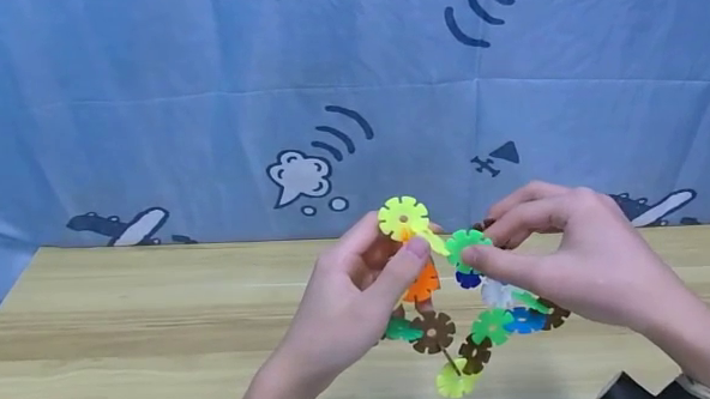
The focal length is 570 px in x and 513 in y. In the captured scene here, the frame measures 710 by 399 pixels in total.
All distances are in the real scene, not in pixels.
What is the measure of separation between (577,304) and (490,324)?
0.335 ft

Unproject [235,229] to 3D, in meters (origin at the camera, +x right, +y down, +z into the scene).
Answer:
(-0.143, 0.038, 0.733)

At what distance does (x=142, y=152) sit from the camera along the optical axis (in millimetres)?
655

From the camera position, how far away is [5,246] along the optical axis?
78.0cm

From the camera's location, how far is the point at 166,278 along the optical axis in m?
0.717

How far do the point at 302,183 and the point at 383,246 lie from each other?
292 millimetres

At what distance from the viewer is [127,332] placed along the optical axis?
0.655 meters

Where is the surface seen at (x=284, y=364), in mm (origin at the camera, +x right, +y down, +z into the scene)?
(-40, 107, 361)

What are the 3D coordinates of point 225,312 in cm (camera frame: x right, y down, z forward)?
(-14.1, 13.6, 68.0)

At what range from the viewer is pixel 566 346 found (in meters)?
0.583

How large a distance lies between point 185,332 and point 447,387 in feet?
1.149

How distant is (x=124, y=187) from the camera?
69.0 cm

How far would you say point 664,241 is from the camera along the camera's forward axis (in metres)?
0.663

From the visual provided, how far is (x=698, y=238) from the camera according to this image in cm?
65.8

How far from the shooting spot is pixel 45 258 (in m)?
0.747
